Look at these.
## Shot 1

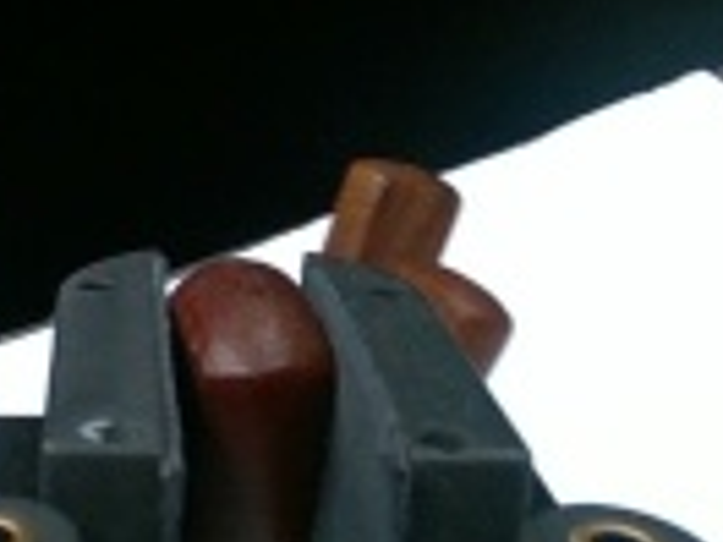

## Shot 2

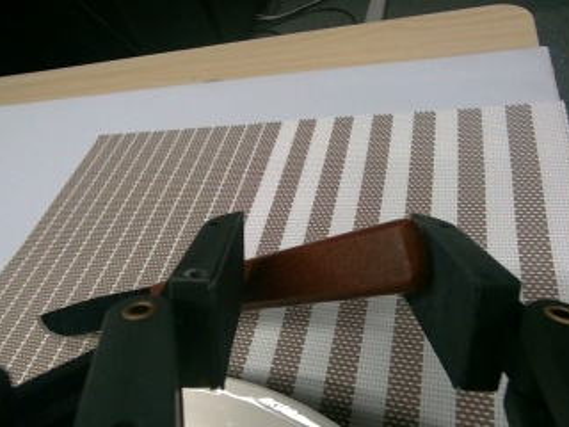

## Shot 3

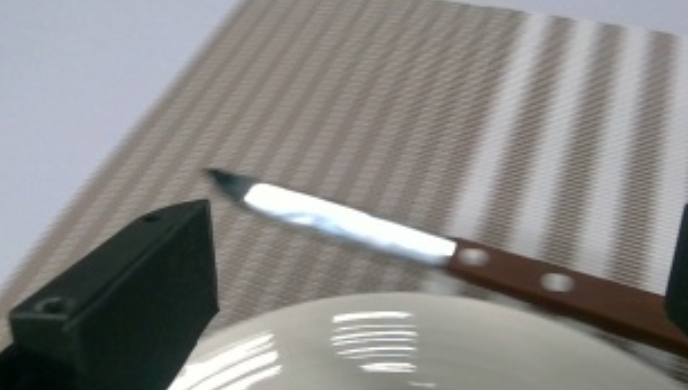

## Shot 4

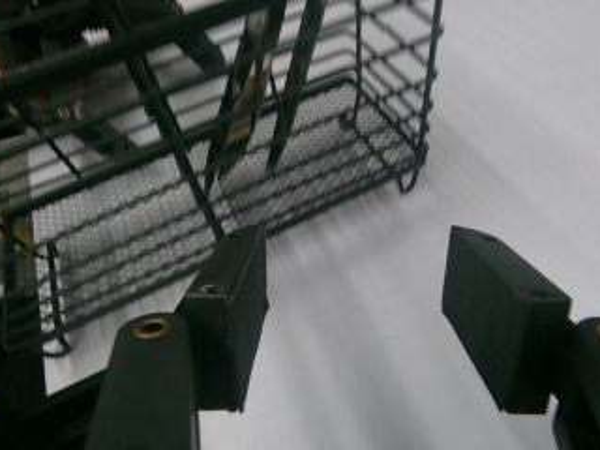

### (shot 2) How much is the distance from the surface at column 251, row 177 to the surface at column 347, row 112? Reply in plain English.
The distance separating the surface at column 251, row 177 and the surface at column 347, row 112 is roughly 2.8 inches.

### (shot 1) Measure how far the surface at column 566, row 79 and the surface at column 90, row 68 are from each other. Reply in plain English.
As the crow flies, the surface at column 566, row 79 to the surface at column 90, row 68 is 20.7 inches.

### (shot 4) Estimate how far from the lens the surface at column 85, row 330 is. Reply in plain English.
The surface at column 85, row 330 is at a depth of 8.1 inches.

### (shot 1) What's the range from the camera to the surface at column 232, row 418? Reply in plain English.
Seen from the camera, the surface at column 232, row 418 lies at a depth of 3.6 inches.

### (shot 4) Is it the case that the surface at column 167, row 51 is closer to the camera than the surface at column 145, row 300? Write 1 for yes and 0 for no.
0

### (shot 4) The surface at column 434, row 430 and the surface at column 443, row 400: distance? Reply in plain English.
Between the surface at column 434, row 430 and the surface at column 443, row 400, the distance is 0.5 inches.

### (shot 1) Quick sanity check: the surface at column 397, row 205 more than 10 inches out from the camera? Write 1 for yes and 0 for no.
0

